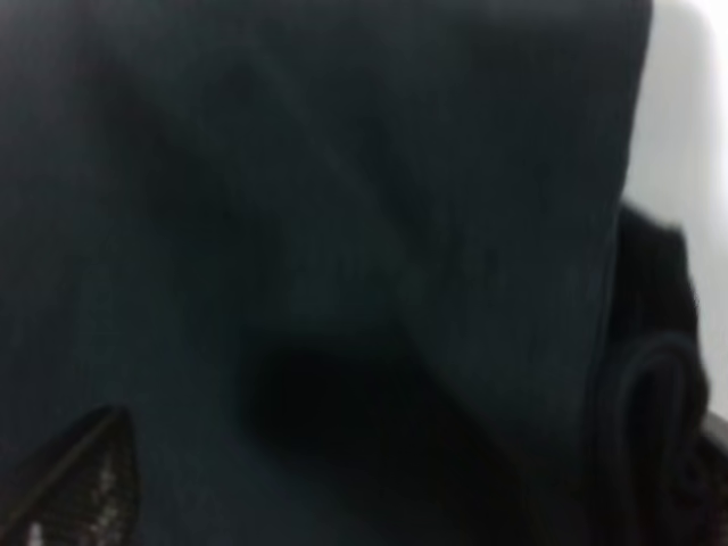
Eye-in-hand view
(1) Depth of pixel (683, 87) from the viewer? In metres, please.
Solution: 0.156 m
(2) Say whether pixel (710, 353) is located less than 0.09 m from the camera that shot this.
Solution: nope
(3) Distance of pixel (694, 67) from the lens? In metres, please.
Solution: 0.155 m
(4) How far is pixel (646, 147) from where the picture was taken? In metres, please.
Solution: 0.161 m
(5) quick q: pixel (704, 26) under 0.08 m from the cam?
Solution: nope
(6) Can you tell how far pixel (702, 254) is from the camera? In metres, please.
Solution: 0.168 m
